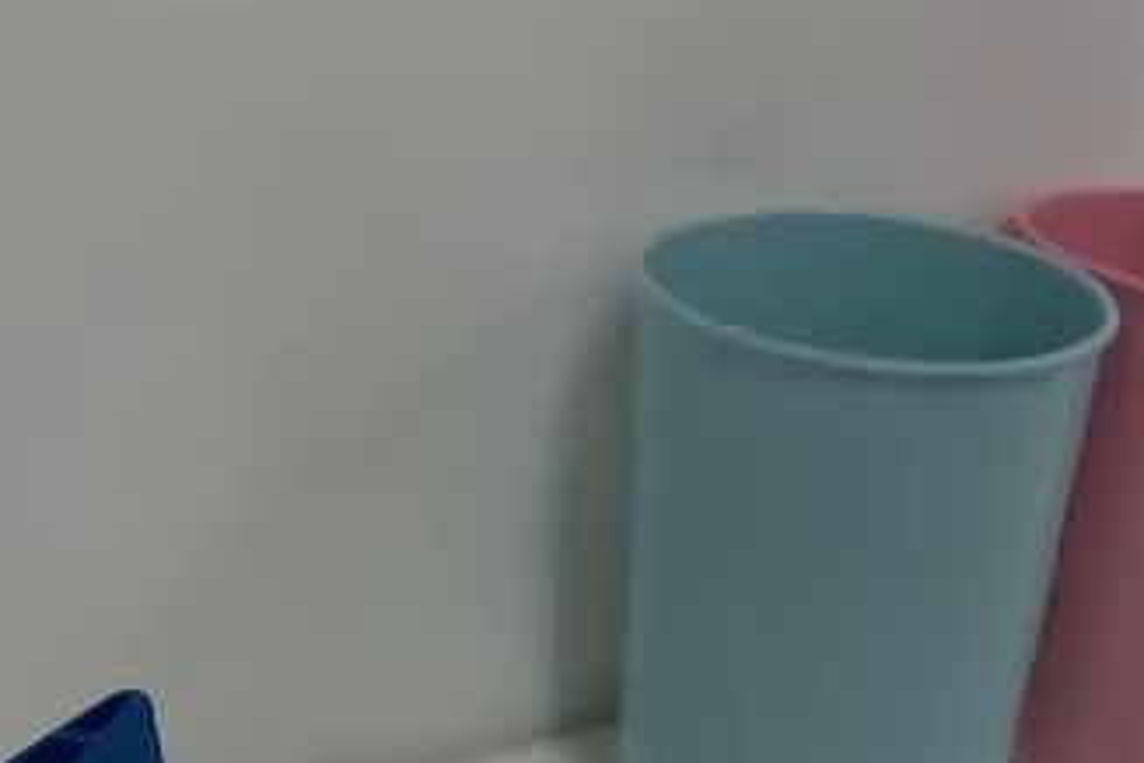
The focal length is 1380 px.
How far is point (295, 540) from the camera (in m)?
0.49
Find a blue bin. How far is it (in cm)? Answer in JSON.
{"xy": [848, 502], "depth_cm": 42.2}
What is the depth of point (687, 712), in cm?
47.1
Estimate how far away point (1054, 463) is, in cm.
44.7
